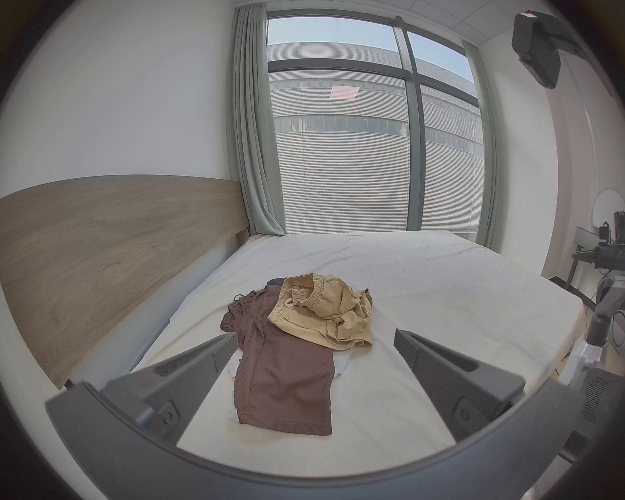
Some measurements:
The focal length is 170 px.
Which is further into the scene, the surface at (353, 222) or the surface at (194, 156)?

surface at (353, 222)

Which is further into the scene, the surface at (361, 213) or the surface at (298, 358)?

surface at (361, 213)

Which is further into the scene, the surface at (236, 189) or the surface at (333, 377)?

surface at (236, 189)

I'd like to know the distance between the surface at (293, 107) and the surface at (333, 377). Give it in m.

1.77

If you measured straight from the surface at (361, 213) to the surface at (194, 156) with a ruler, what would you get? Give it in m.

1.39

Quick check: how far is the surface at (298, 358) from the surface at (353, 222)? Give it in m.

1.42

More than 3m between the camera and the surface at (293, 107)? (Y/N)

N

